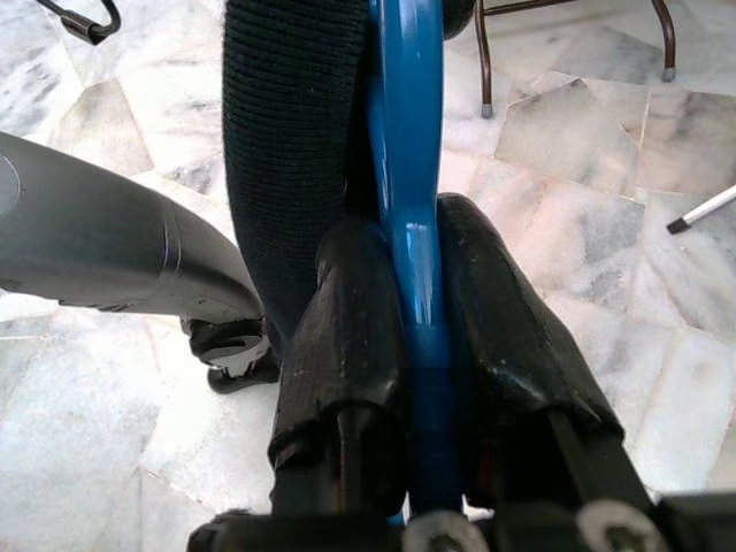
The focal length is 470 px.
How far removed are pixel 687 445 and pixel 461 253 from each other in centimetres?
91.4

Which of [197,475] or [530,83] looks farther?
[530,83]

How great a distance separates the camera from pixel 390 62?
0.219ft

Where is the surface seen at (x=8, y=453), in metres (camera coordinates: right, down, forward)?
(-0.609, 0.313, 0.782)

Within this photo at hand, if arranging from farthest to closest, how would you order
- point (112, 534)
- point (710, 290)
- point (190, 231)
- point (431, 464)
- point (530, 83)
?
point (530, 83)
point (710, 290)
point (112, 534)
point (190, 231)
point (431, 464)

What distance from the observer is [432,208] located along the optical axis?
0.248 feet

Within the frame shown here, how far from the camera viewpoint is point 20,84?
1.202 meters

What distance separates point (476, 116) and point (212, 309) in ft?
2.849

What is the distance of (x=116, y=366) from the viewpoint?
0.855m

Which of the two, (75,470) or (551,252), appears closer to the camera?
(75,470)

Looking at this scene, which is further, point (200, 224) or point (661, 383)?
point (661, 383)

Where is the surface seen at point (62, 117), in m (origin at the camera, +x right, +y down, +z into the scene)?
(-0.755, -0.374, 1.139)

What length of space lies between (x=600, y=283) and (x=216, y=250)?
2.533 ft

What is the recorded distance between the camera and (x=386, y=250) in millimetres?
74

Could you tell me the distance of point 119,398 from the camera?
828 millimetres

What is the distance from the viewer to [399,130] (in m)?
0.070

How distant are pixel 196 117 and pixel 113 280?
0.935 meters

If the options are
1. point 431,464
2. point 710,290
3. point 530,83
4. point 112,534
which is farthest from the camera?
point 530,83

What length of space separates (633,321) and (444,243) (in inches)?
36.34

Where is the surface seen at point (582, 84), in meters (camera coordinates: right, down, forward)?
(0.521, -0.449, 1.118)

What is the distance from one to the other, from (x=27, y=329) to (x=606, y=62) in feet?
4.693

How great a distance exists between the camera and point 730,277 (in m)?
0.894

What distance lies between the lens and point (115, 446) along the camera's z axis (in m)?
0.792
